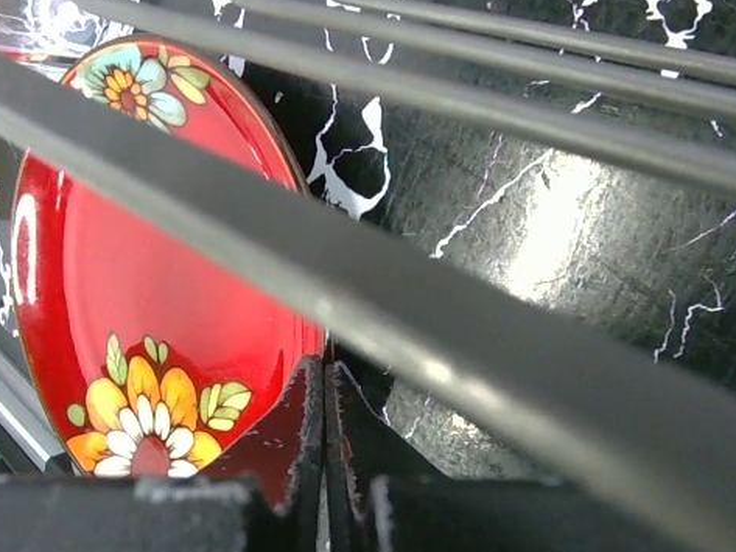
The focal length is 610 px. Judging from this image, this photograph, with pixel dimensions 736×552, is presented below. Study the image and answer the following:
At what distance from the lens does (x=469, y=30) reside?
0.141m

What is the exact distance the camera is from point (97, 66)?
18.6cm

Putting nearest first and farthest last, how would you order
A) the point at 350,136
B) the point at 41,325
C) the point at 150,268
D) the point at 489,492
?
the point at 489,492, the point at 350,136, the point at 150,268, the point at 41,325

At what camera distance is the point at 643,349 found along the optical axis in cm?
12.6

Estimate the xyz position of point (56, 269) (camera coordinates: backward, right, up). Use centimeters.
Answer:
(-22.9, -12.1, 0.2)

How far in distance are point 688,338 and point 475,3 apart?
84 mm

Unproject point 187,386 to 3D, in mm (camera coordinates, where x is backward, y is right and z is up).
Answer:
(-198, -60, -37)

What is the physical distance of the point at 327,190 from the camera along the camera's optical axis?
6.54 inches

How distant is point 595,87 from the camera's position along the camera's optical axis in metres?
0.125

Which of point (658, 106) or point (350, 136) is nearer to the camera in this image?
point (658, 106)

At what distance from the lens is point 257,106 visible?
5.91 inches

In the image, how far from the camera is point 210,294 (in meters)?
0.189

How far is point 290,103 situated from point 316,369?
78 mm

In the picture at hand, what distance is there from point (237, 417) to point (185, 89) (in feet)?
0.326

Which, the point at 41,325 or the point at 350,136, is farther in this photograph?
the point at 41,325

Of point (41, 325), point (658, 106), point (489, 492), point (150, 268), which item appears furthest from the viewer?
point (41, 325)

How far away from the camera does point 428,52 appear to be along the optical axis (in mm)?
143

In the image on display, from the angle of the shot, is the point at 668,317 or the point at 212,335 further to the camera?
the point at 212,335

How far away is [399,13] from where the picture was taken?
14.8 centimetres

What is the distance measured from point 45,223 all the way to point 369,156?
0.139 metres

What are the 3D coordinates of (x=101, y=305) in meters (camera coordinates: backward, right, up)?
(-0.221, -0.099, -0.011)

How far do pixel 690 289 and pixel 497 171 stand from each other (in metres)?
0.046
